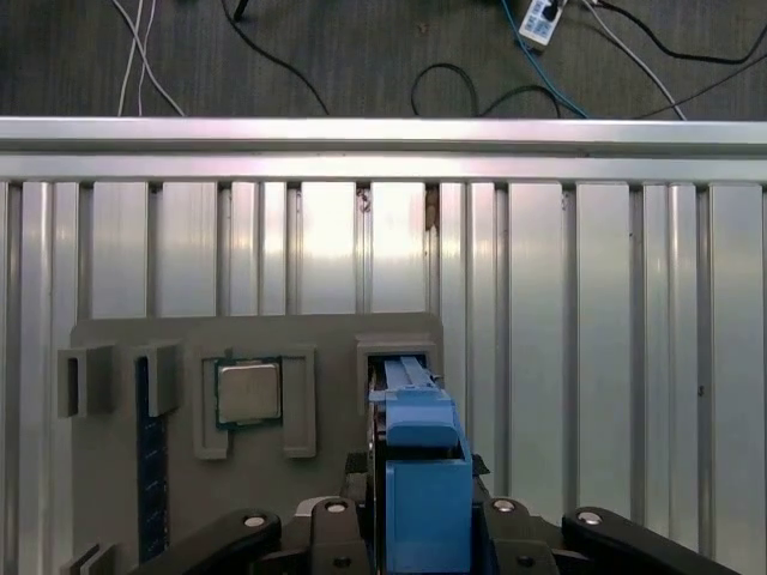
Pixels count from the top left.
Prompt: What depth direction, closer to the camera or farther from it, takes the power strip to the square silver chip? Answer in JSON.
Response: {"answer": "closer"}

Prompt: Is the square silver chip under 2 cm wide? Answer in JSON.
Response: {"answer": false}

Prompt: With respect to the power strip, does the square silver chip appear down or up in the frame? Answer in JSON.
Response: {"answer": "down"}

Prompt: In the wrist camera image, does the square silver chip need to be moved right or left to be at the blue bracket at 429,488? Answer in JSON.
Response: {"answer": "right"}

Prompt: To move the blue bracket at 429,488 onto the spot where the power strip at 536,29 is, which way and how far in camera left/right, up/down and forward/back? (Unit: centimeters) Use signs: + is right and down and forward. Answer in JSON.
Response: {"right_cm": 35.7, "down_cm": -67.4, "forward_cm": 100.1}

